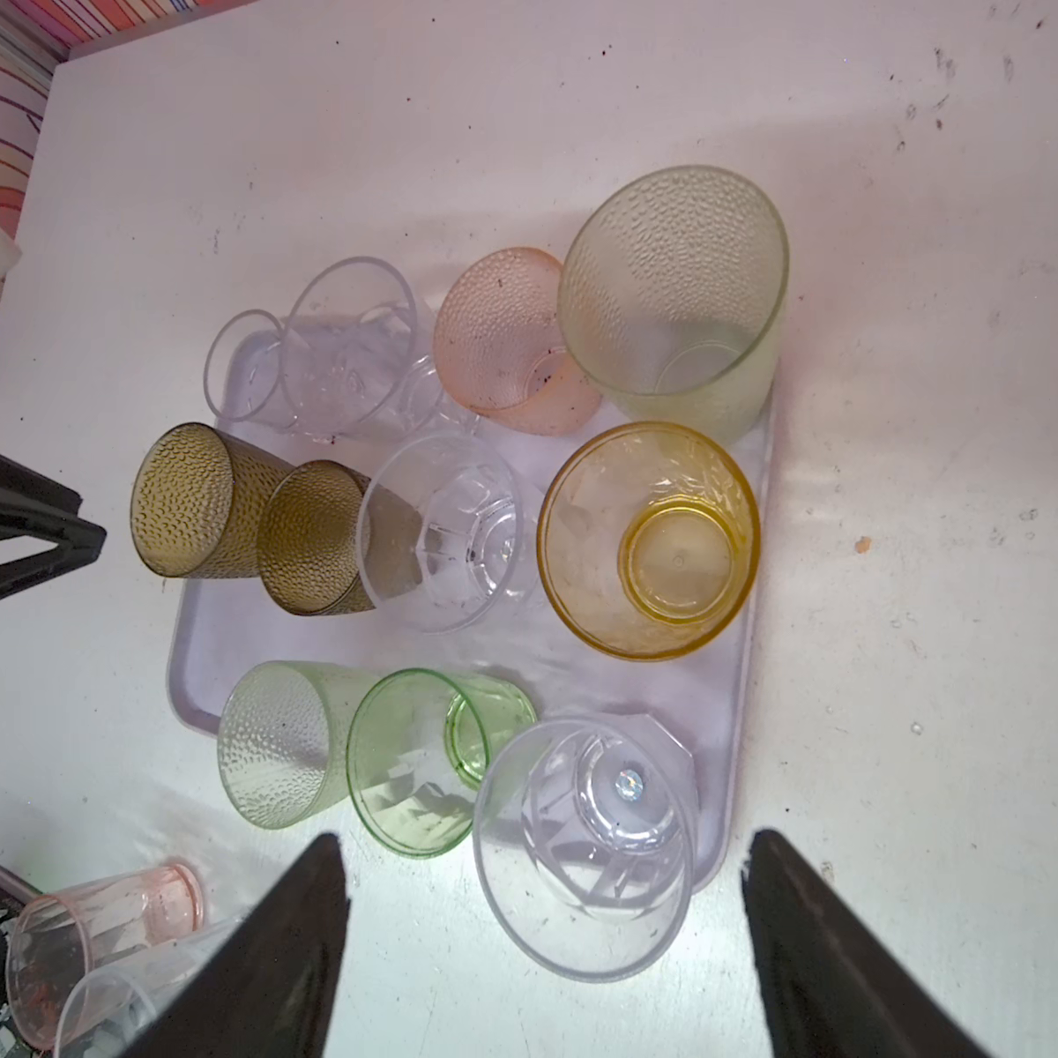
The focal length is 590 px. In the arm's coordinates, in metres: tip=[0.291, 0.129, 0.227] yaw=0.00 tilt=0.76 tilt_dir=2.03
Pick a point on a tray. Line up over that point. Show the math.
Tray: at (232, 626)
Going straight down, the gripper lands at: (699, 721)
Error right in the image ≈ -0.314 m
Error up in the image ≈ 0.051 m
Image right, in the arm's axes = (cos(yaw), sin(yaw)) = (cos(0.00), sin(0.00)) = (1.000, 0.000)
Image up, in the arm's axes = (-sin(yaw), cos(yaw)) = (0.000, 1.000)
Move = error right × image right + error up × image up = -0.314 × (1.000, 0.000) + 0.051 × (0.000, 1.000) = (-0.314, 0.051) m
Target = tip + move = (0.291, 0.129) + (-0.314, 0.051) = (-0.023, 0.180) m
Length of the move = √((-0.314)² + 0.051²) = 0.318 m
Already lined up (within 0.02 m)? 0.318 ≥ 0.02, so no
